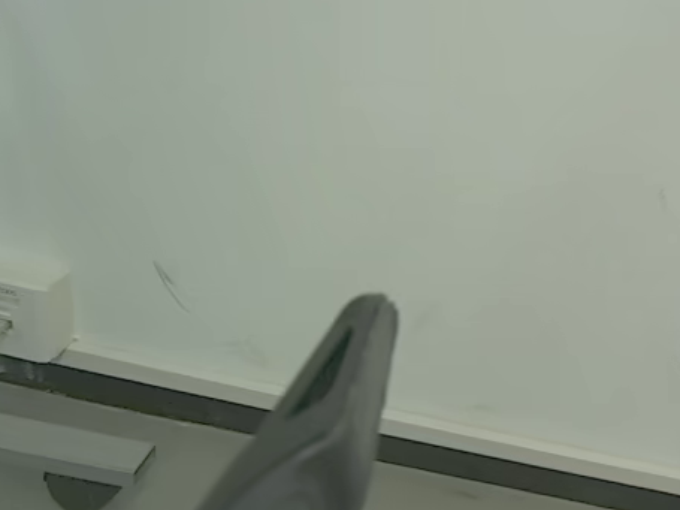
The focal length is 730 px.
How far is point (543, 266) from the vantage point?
685 mm

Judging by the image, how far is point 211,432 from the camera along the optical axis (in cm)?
87.7

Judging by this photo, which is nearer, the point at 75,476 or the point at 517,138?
the point at 517,138

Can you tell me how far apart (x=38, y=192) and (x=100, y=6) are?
209 mm

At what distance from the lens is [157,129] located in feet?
2.445

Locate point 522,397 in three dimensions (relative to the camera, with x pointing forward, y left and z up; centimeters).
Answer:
(75.5, -19.1, -15.2)

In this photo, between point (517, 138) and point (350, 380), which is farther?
point (517, 138)

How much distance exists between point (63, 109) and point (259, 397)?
1.128 ft

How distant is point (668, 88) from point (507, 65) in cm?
14.1

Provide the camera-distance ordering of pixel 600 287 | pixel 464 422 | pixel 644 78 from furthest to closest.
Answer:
pixel 464 422, pixel 600 287, pixel 644 78

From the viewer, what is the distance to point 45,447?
74.3 cm

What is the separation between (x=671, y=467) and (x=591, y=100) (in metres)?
0.419

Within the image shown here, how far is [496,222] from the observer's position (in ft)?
2.233

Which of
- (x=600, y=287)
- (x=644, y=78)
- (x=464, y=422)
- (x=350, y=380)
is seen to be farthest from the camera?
(x=464, y=422)

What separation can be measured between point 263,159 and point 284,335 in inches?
7.63

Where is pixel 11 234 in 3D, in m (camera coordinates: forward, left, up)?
(0.849, 0.330, 0.021)

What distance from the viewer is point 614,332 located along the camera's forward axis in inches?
27.27

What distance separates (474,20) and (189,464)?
1.792 ft

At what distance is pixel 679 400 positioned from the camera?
0.702 meters

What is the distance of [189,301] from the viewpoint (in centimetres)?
82.2

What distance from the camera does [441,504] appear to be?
0.785 m

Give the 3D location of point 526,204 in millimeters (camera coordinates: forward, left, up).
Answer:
(664, -172, 48)
